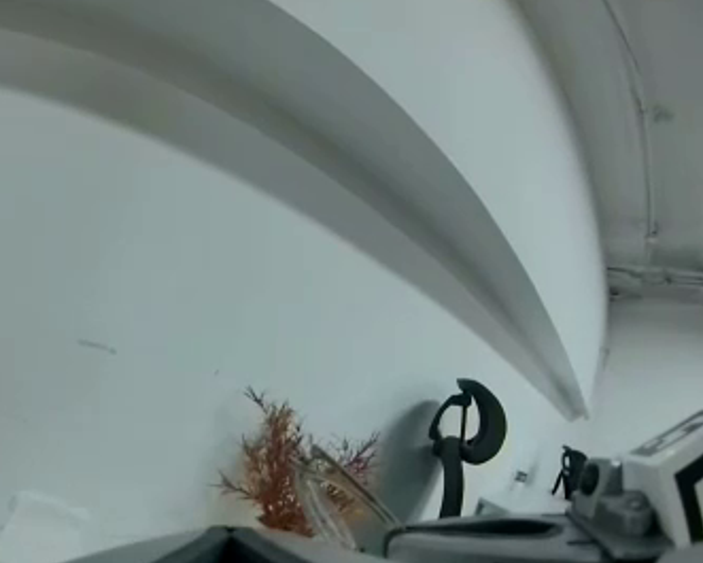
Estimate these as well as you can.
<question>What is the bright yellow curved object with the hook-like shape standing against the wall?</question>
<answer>The curved, hook-like object is black, not yellow, and I can't tell for sure what it is.</answer>
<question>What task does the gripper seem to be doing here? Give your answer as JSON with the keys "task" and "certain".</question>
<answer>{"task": "unclear; the camera is tilted towards a pale wall with a few objects near the bottom, and no clear action is visible", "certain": false}</answer>
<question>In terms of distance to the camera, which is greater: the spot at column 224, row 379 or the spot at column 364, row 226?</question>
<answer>The spot at column 364, row 226</answer>
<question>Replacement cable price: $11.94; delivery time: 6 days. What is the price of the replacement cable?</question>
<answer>The replacement cable costs $11.94.</answer>
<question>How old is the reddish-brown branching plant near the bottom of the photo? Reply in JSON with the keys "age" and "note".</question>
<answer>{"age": null, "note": "The photo doesn't show how old the plant is."}</answer>
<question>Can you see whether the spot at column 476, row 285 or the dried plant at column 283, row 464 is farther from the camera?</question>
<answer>The spot at column 476, row 285</answer>
